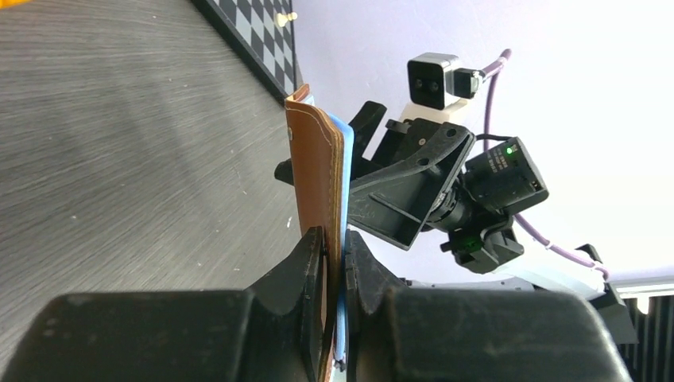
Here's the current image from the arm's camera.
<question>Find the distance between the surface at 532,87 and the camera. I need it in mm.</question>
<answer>689</answer>
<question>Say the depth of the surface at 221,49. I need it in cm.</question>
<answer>42.3</answer>
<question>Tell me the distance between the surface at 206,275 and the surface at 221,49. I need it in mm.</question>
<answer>275</answer>
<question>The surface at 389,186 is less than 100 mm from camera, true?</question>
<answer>no</answer>
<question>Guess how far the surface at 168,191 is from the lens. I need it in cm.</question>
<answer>29.6</answer>
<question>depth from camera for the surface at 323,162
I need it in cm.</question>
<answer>11.8</answer>
